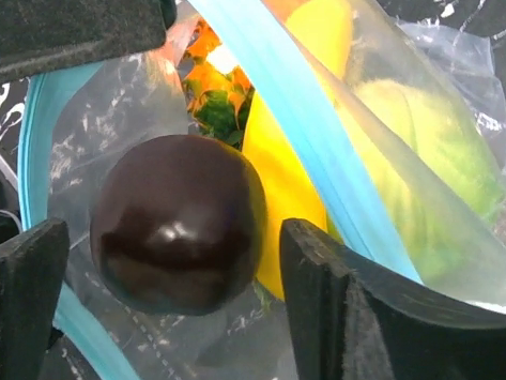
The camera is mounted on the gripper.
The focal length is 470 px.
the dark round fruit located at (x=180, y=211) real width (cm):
5.2
